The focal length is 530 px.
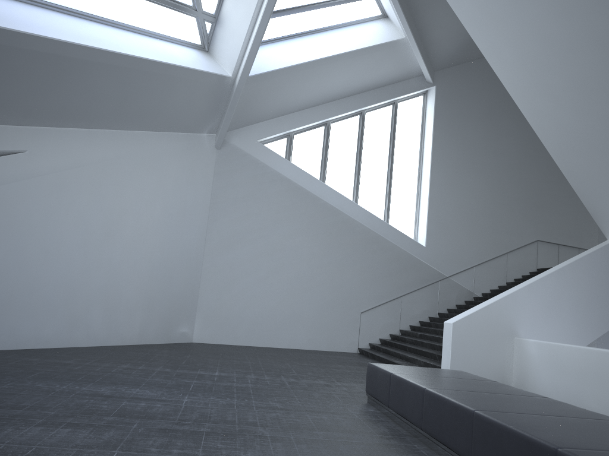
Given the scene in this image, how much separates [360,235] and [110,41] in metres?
9.61

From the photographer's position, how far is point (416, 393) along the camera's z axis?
5806 mm

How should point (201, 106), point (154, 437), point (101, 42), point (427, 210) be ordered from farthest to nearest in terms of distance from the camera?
1. point (427, 210)
2. point (201, 106)
3. point (101, 42)
4. point (154, 437)

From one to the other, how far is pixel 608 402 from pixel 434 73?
13.6 metres

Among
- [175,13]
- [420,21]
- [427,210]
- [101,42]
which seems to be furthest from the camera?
[427,210]

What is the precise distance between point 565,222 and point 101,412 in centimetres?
2001

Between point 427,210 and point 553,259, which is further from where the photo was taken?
point 553,259

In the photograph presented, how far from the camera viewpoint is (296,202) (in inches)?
642

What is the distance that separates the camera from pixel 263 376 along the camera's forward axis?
30.8 ft

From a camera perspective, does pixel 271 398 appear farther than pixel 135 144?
No

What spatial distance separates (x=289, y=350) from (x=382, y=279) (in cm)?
410

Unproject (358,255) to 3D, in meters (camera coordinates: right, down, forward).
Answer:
(1.76, 0.87, 17.01)

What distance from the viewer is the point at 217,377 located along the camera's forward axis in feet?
28.4

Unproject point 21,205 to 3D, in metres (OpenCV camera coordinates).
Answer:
(-5.20, -0.42, 9.68)

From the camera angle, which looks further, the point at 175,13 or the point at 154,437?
the point at 175,13

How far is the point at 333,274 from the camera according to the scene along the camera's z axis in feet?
54.4

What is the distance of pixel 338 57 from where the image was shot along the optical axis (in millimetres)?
15434

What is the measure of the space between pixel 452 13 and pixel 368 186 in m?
6.06

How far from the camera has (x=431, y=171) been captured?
18.5 m

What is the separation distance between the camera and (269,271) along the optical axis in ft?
51.6

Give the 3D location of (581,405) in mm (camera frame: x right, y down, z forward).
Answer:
(4589, 2947, 8725)

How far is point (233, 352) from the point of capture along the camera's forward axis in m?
12.9

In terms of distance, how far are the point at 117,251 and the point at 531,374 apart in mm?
9104
